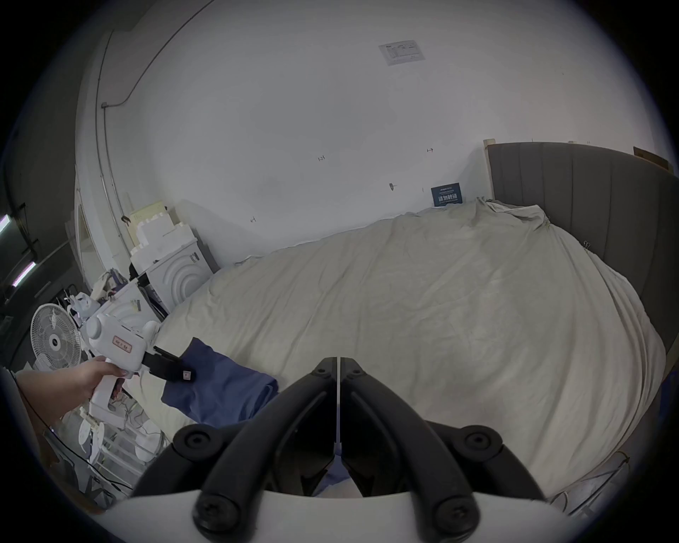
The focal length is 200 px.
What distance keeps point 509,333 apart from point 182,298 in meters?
1.764

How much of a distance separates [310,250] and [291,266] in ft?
0.499

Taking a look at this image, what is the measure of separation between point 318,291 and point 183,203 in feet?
5.549

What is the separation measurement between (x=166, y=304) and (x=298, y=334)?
49.93 inches

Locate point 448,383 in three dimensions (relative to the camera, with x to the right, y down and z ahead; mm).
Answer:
(171, 177, 255)

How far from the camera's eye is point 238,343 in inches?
20.58

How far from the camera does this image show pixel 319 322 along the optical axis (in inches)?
19.61

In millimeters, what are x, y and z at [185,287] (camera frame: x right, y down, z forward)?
(-1186, 124, 1247)

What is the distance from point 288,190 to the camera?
1.186 m

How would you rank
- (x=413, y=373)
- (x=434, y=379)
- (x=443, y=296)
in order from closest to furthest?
(x=434, y=379) → (x=413, y=373) → (x=443, y=296)

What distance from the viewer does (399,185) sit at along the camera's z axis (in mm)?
1045

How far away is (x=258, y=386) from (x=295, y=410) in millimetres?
309

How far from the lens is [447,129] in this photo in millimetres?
816

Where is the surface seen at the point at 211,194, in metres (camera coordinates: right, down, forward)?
(-1.012, -0.613, 1.303)

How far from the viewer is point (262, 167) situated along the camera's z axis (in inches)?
44.85

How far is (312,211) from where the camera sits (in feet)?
4.039

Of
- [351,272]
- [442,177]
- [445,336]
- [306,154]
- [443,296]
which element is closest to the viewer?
[445,336]

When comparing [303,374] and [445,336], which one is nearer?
[445,336]

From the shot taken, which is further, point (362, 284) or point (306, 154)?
point (306, 154)

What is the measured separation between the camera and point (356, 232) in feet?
3.456

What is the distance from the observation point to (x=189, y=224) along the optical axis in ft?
4.893

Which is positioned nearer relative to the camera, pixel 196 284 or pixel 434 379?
pixel 434 379

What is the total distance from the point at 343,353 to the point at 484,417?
0.940 ft
